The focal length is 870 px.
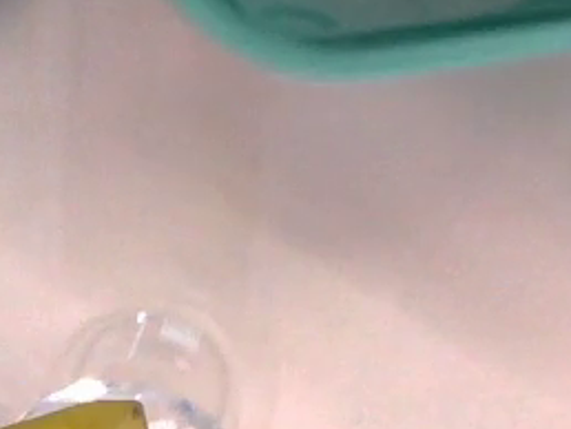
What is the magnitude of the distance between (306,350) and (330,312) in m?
0.011

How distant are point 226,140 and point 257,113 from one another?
0.010 meters

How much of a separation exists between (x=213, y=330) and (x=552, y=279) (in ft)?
0.291

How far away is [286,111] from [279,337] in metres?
0.058

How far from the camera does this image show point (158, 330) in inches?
8.86

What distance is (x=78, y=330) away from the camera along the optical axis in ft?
0.736

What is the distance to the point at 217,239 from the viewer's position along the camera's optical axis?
0.222m

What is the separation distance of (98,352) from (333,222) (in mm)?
67

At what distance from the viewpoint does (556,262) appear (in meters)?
0.225

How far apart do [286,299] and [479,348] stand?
0.052 metres

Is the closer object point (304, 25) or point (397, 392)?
point (304, 25)

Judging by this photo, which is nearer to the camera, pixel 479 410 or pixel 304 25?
pixel 304 25

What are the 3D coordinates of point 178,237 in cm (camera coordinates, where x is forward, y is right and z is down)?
(22.1, -2.6, 0.5)

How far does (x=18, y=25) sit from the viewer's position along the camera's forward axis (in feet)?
0.693

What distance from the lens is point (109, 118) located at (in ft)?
0.707

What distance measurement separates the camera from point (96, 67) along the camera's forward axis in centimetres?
21.3

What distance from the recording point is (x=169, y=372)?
22.7cm

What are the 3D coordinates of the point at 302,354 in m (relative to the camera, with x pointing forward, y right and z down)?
(0.227, 0.005, 0.036)

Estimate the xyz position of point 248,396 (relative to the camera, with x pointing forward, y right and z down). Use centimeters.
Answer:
(22.9, -0.9, 4.6)

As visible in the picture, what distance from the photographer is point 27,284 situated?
0.729 ft
